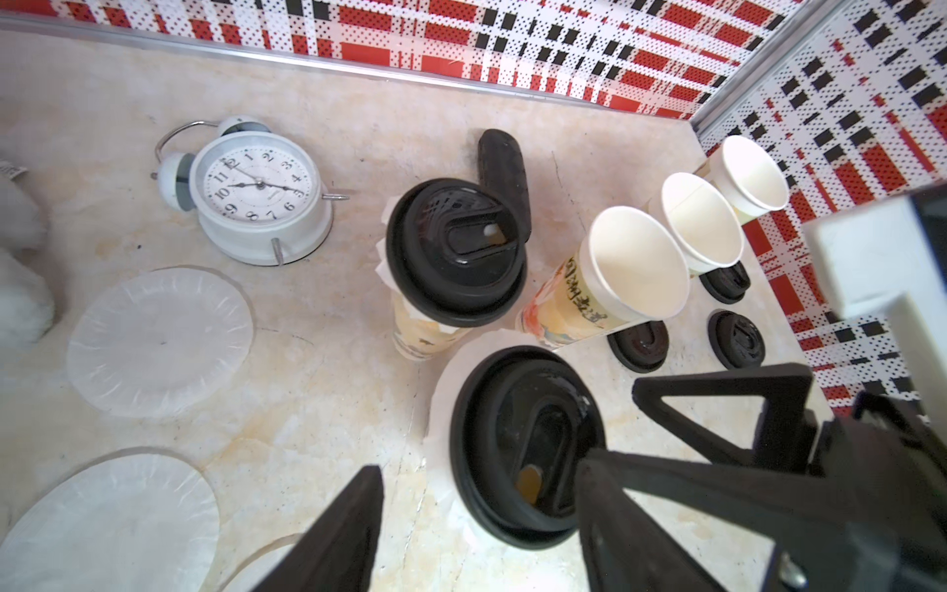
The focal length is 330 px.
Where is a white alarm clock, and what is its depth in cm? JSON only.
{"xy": [251, 183], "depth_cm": 30.8}
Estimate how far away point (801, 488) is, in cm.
9.6
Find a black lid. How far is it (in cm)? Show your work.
Position in the image: (455, 247)
Opposite edges: (456, 179), (456, 326)
Size in the image = 326 − 179 = 147 px
Actual size ≈ 8.1 cm
Depth = focal length × actual size ÷ size in the image = 330 × 8.1 ÷ 147 = 18.2 cm
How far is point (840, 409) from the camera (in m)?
0.553
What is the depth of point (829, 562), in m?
0.082
